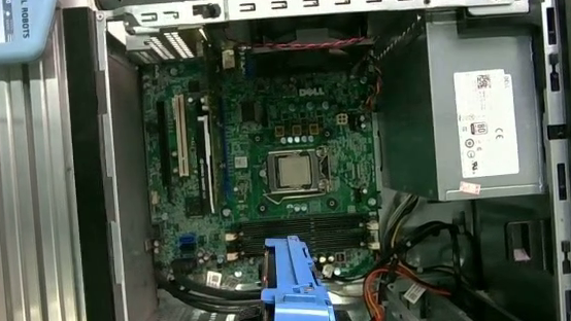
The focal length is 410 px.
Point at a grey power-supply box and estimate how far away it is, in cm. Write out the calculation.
Location: (462, 133)
Opposite edges: (452, 12), (465, 198)
Apparent size = √((465 − 452)² + (198 − 12)²) = 186 px
True size ≈ 13.7 cm
Distance = focal length × true size / apparent size = 410 × 13.7 / 186 = 30.2 cm
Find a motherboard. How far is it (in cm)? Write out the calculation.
Location: (258, 156)
Opposite edges: (147, 169), (377, 169)
Apparent size = 377 − 147 = 230 px
True size ≈ 24.5 cm
Distance = focal length × true size / apparent size = 410 × 24.5 / 230 = 43.7 cm
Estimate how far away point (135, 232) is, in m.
0.389
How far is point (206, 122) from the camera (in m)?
0.366
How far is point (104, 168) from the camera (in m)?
0.284
